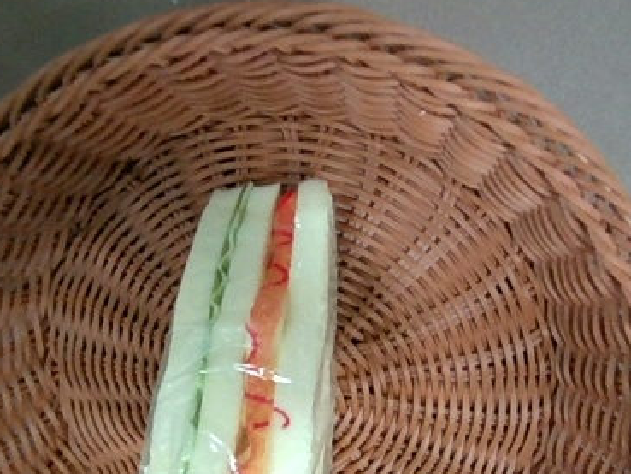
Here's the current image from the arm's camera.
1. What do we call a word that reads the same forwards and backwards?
It is called a palindrome.
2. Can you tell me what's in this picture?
A sandwich in clear plastic wrap lies in a brown woven basket on a grey surface.
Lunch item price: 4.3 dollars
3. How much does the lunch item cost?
4.3 dollars
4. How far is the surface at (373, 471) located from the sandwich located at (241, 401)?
Roughly 0.107 metres
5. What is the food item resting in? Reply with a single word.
Basket
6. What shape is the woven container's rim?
Round and curved
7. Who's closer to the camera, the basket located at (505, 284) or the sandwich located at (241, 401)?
The sandwich
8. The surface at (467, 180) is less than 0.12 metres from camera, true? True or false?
False
